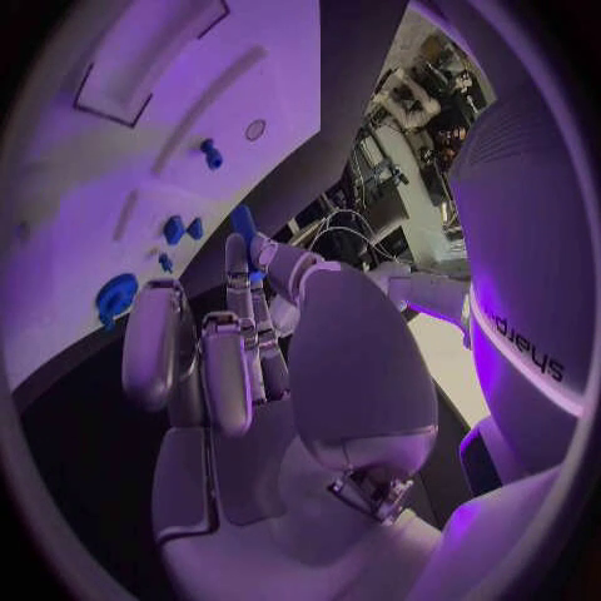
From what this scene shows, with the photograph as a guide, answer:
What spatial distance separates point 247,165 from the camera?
0.579 ft

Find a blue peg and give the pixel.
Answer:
(241, 224)

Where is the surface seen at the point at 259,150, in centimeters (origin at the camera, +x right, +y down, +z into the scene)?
(-4.3, -14.0, 16.6)

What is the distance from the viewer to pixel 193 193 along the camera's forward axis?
5.76 inches

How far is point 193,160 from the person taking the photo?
11.1 centimetres

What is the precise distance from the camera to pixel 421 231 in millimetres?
2378

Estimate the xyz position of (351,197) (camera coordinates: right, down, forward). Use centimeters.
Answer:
(23.3, -34.7, 64.2)

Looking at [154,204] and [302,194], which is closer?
[154,204]

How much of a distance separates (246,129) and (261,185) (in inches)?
5.34

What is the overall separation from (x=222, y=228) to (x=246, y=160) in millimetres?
145

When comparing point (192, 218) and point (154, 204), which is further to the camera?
point (192, 218)

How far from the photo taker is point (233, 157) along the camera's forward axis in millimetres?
145

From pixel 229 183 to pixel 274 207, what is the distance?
22.6 cm

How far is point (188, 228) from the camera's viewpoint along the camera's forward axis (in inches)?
7.17

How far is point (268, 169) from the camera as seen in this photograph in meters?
0.222

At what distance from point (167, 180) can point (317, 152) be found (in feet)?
0.875

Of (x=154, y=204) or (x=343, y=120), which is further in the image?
(x=343, y=120)

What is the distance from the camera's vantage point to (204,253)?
0.317m
